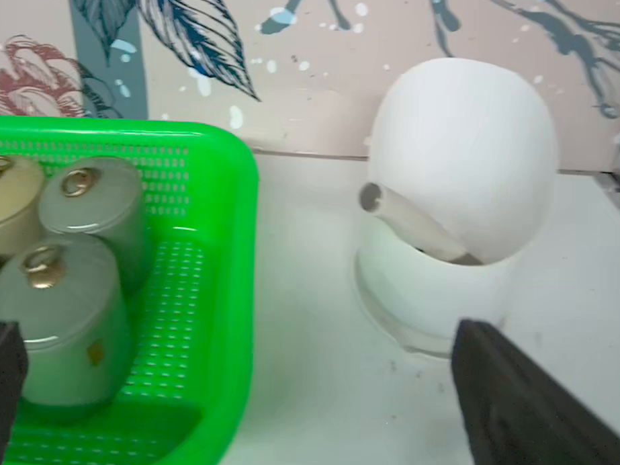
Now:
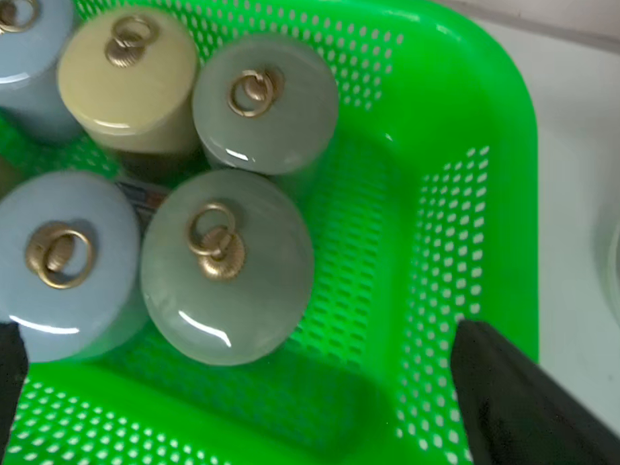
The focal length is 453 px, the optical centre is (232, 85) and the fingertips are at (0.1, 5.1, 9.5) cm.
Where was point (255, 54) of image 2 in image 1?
[82, 165]
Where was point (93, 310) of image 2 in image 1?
out of view
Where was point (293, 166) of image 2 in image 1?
[106, 226]
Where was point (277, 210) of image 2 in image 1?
[90, 246]
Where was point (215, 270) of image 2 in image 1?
[41, 283]
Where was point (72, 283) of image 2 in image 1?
out of view
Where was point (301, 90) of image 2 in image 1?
[111, 178]
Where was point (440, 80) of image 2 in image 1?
[212, 171]
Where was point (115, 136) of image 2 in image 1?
out of view
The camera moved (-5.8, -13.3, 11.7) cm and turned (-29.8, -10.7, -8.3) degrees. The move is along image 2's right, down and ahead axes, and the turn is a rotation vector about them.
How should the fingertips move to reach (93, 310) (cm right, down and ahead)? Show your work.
Match in image 1: out of view, so can't triangulate
Depth ≈ 19.7 cm
Right of the camera ≈ -6.1 cm
Down from the camera ≈ 9.1 cm
Offset = (right, down, depth) - fingertips = (-6.1, 9.1, 19.7) - (0.1, 5.1, 9.5) = (-6.2, 4.0, 10.2) cm
Between the fingers? no
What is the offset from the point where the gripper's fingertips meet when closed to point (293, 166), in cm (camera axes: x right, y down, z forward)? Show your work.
Match in image 1: (106, 226)
Lens distortion: small
Corrected for the turn = (106, 226) rotated by (29.8, 10.7, 8.3) degrees = (195, -29)
Shift in y = -29 - 166 = -195 px
Pixels from centre = -29 - 85 = -114 px
Depth = (focal length × move down - pixels from centre × move ahead) / shift = (453 × (-13.3) - (-114) × 11.7) / (-195) = (-6024.9 - (-1333.8)) / (-195) = -4691.1 / (-195) = 24.1 cm
Right of the camera ≈ 3.2 cm
Down from the camera ≈ 4.0 cm
Offset = (right, down, depth) - fingertips = (3.2, 4.0, 24.1) - (0.1, 5.1, 9.5) = (3.1, -1.1, 14.6) cm
Between the fingers? no
